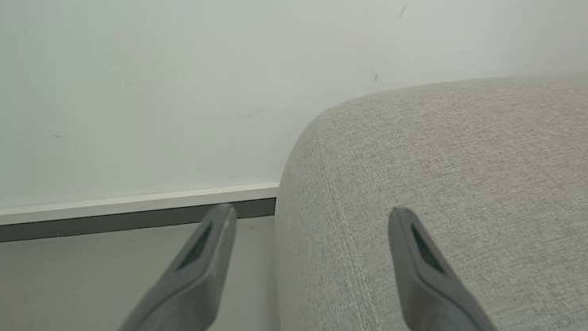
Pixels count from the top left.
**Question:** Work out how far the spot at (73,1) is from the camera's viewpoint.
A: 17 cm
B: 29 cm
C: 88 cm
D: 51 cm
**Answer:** D

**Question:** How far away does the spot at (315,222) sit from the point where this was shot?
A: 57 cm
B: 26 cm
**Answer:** B

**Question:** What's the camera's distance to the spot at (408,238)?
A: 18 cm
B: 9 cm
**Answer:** B

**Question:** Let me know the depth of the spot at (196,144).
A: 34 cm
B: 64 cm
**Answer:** B

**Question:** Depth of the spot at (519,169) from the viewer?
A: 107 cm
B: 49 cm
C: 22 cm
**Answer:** C

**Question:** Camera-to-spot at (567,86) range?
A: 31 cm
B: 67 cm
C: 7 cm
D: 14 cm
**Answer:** A

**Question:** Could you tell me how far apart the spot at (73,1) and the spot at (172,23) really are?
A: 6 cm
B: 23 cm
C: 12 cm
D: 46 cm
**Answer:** C

